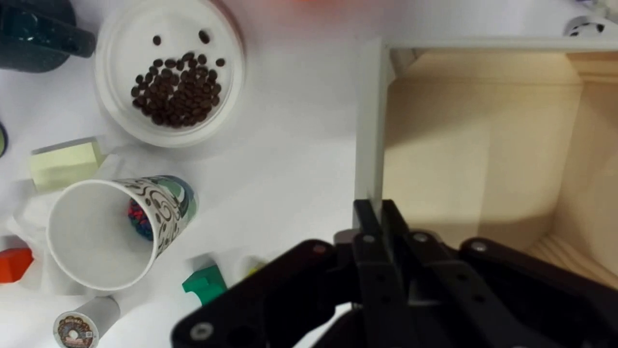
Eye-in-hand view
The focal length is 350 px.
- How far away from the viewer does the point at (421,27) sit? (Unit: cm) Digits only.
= 32.1
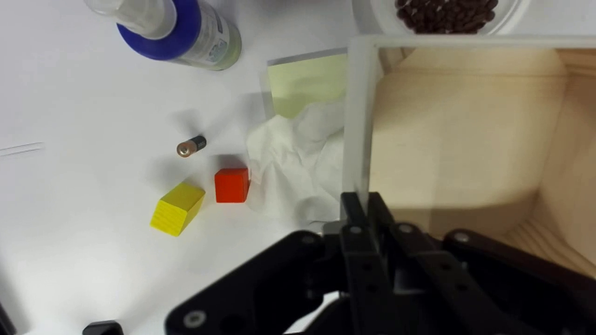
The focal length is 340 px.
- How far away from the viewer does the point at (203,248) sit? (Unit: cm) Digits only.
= 38.0
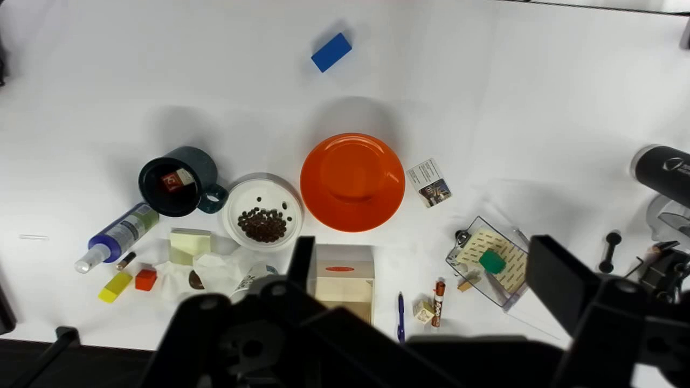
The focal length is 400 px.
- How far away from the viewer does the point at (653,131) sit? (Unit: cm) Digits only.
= 64.4
